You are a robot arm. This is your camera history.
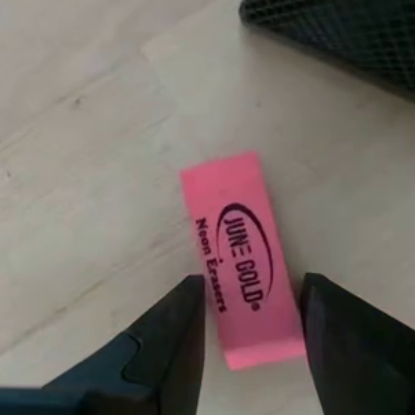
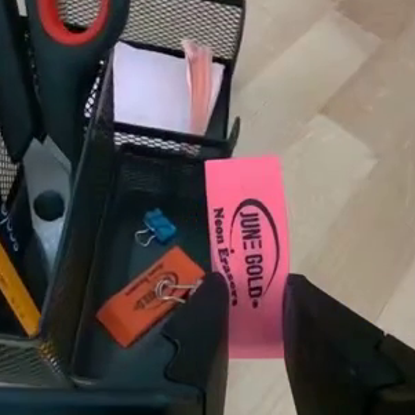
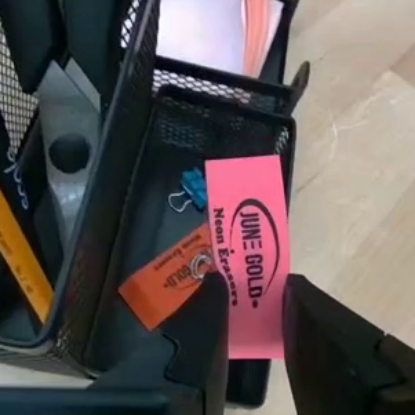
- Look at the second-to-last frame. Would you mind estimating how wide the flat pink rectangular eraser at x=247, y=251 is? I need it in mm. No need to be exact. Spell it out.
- nineteen millimetres
